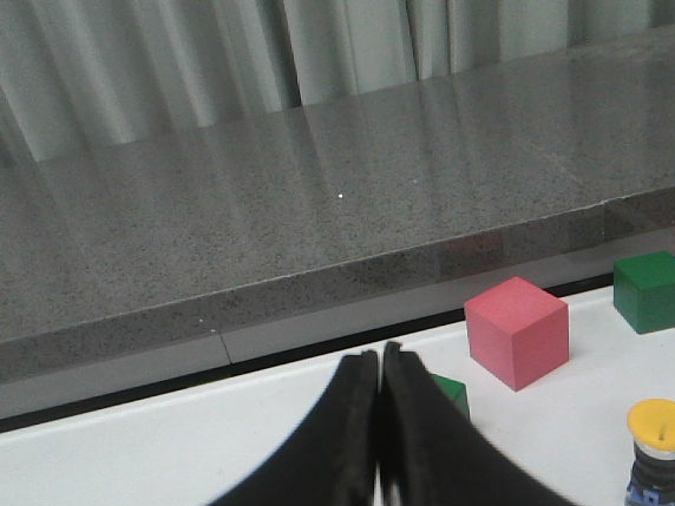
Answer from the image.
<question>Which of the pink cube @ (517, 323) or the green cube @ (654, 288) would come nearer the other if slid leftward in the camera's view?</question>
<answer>the green cube</answer>
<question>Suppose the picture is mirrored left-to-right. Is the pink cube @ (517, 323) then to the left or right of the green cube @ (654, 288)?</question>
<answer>right</answer>
